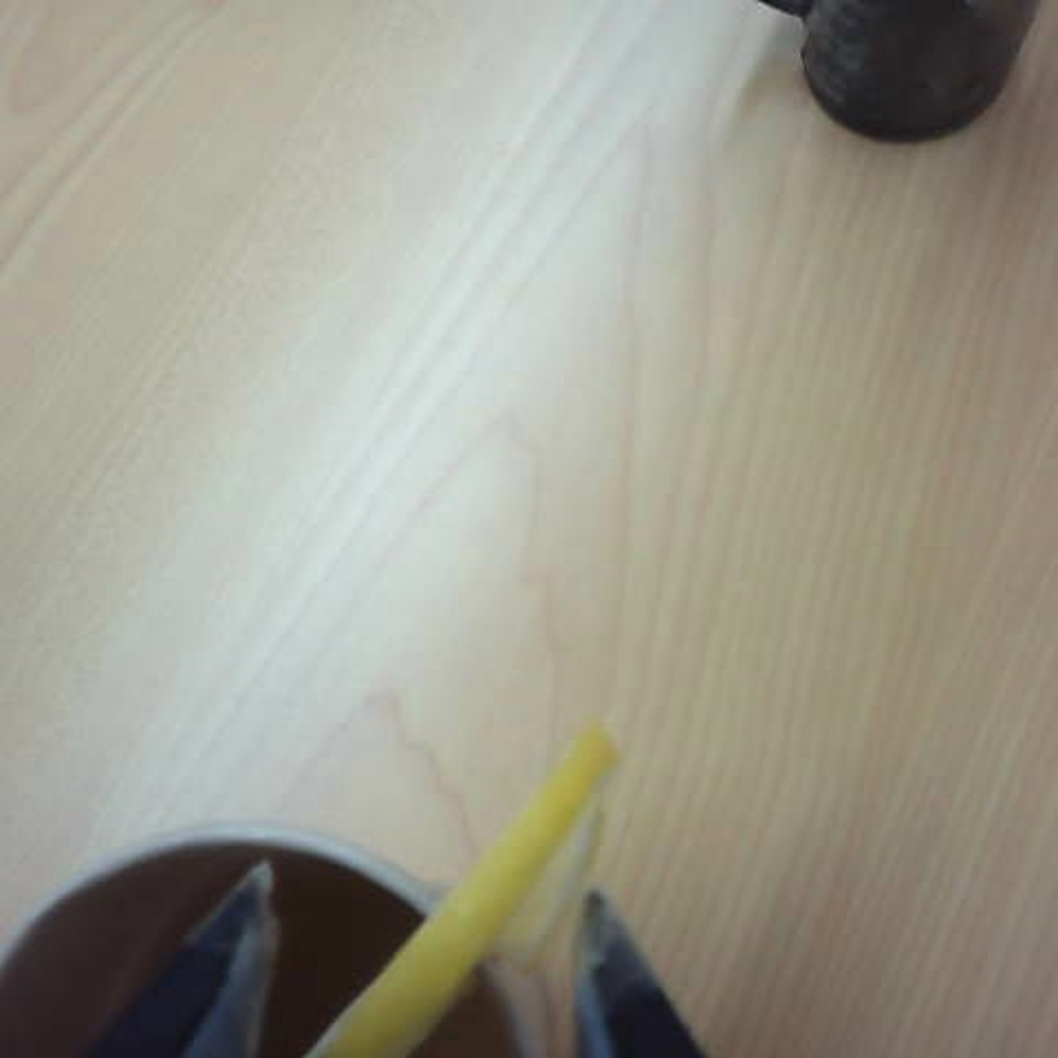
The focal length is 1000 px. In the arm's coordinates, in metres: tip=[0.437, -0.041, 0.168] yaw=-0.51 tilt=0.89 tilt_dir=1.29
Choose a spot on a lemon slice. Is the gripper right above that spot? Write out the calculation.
Lemon slice: pixel (402, 1003)
Where the gripper would land: (414, 932)
Error right in the picture ≈ 0.003 m
Error up in the picture ≈ -0.005 m
Picture right, in the arm's axes = (cos(yaw), sin(yaw)) = (cos(-0.51), sin(-0.51)) = (0.873, -0.488)
Picture up, in the arm's axes = (-sin(yaw), cos(yaw)) = (0.488, 0.873)
Move = error right × picture right + error up × picture up = 0.003 × (0.873, -0.488) + (-0.005) × (0.488, 0.873) = (0.000, -0.006) m
Target = tip + move = (0.437, -0.041) + (0.000, -0.006) = (0.437, -0.047) m
Distance to move = √(0.000² + (-0.006)²) = 0.006 m
Lined up (within 0.02 m)? 0.006 < 0.02, so yes
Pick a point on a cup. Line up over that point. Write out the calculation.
Cup: pixel (109, 931)
Where the gripper would land: (414, 932)
Error right in the picture ≈ -0.054 m
Error up in the picture ≈ -0.002 m
Picture right, in the arm's axes = (cos(yaw), sin(yaw)) = (cos(-0.51), sin(-0.51)) = (0.873, -0.488)
Picture up, in the arm's axes = (-sin(yaw), cos(yaw)) = (0.488, 0.873)
Move = error right × picture right + error up × picture up = -0.054 × (0.873, -0.488) + (-0.002) × (0.488, 0.873) = (-0.048, 0.025) m
Target = tip + move = (0.437, -0.041) + (-0.048, 0.025) = (0.389, -0.016) m
Distance to move = √((-0.048)² + 0.025²) = 0.054 m
Already lined up (within 0.02 m)? 0.054 ≥ 0.02, so no
